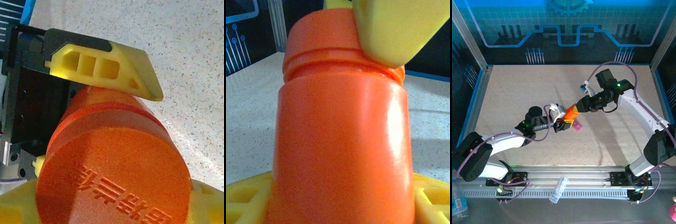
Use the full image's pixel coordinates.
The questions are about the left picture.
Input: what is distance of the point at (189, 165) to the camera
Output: About 31.1 cm
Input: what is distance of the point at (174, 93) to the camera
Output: About 32.4 cm
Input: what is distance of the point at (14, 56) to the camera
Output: About 15.3 cm
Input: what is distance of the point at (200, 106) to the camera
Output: About 29.9 cm
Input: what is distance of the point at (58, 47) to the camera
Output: About 13.2 cm
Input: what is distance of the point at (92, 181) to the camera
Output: About 7.1 cm
